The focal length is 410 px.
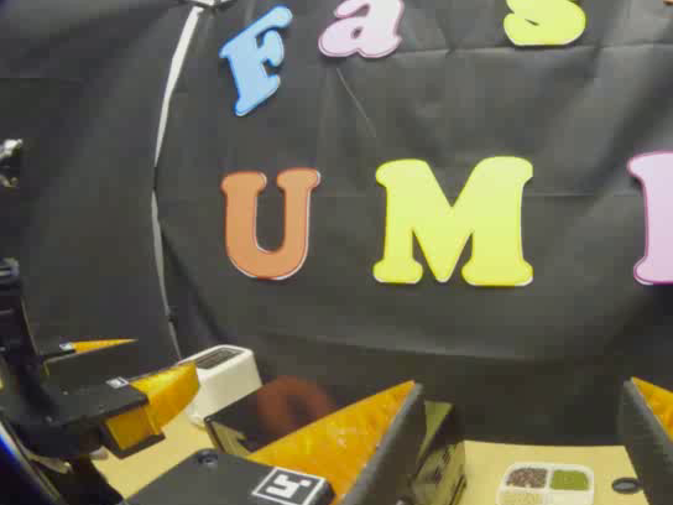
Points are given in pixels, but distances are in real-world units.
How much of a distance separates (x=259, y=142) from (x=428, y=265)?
0.596 m

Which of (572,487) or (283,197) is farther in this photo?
(283,197)

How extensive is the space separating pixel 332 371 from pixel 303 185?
0.488 metres

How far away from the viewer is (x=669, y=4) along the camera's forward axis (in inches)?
19.51

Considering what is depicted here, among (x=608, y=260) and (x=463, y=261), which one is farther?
(x=463, y=261)

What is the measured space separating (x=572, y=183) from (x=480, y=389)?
0.521 metres

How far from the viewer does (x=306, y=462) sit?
0.101 m

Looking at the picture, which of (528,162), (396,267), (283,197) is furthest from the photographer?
(283,197)

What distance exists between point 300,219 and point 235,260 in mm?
255

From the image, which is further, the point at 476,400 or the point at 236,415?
the point at 476,400

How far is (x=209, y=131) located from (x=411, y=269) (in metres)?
0.809

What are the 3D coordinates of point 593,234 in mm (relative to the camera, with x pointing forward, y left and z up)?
(616, -471, 36)

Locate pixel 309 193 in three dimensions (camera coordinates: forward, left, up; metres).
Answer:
(0.931, 0.068, 0.152)

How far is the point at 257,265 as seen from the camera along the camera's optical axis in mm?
1020

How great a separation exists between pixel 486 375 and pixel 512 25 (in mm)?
914

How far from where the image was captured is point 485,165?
731mm

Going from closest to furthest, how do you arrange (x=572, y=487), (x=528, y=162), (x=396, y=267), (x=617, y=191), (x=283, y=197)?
1. (x=572, y=487)
2. (x=617, y=191)
3. (x=528, y=162)
4. (x=396, y=267)
5. (x=283, y=197)

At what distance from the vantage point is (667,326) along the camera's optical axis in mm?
535

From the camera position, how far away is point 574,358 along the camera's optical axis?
639 mm

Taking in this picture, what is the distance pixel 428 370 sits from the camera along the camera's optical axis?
80.1 cm

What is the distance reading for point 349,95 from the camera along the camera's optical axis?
2.936 feet

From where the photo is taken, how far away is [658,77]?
526 mm

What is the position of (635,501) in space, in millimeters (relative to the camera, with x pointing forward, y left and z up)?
(377, -401, -485)
